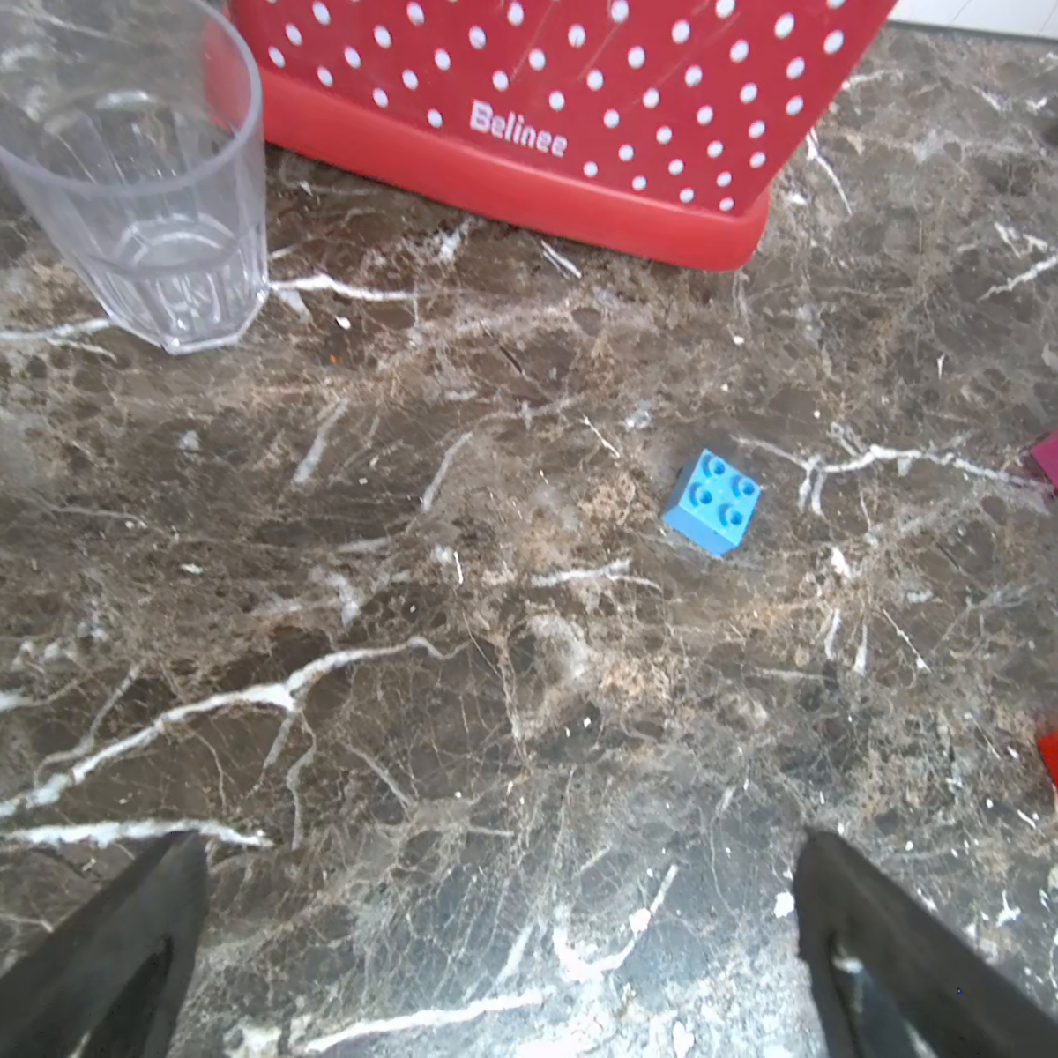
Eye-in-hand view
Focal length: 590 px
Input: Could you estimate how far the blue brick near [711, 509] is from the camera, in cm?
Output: 26.4 cm.
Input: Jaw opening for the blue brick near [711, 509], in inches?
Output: 1.4 in.
